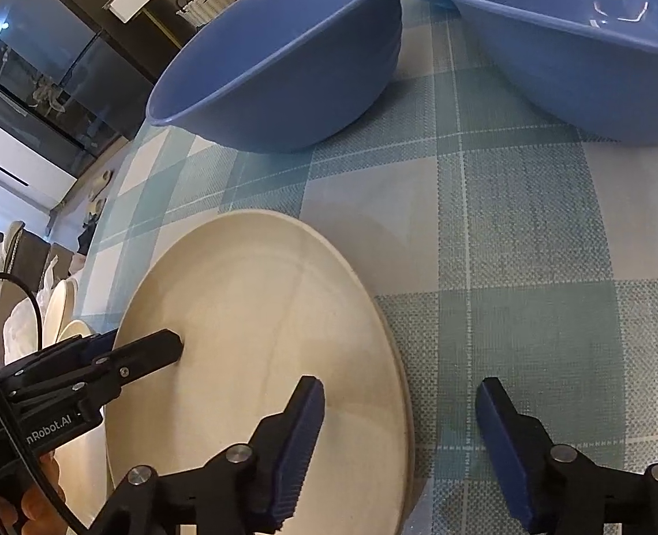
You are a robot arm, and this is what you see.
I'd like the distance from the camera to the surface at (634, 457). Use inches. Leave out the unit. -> 3
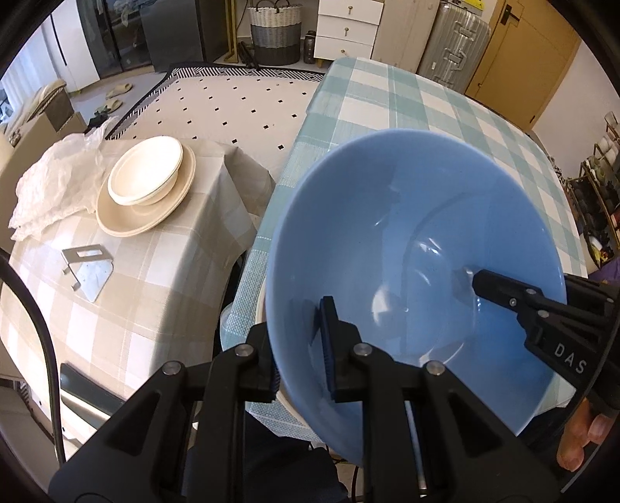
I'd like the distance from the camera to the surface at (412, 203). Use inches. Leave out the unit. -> 7
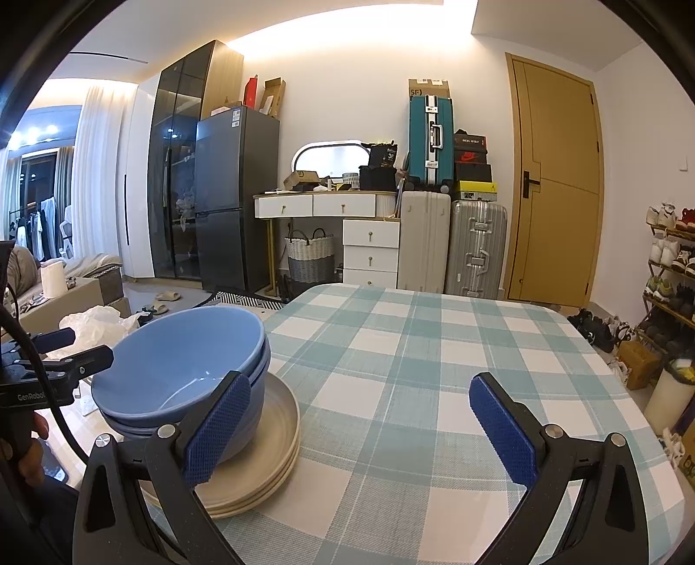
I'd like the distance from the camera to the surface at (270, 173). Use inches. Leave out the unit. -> 84
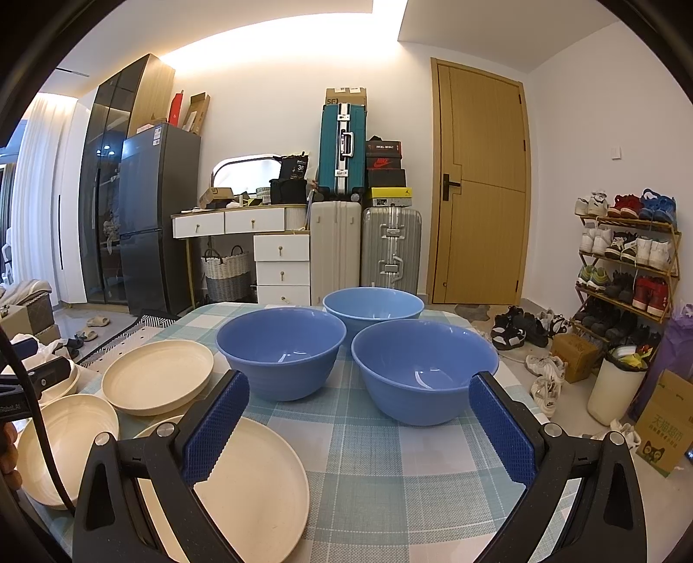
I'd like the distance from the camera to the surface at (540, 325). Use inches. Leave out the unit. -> 61
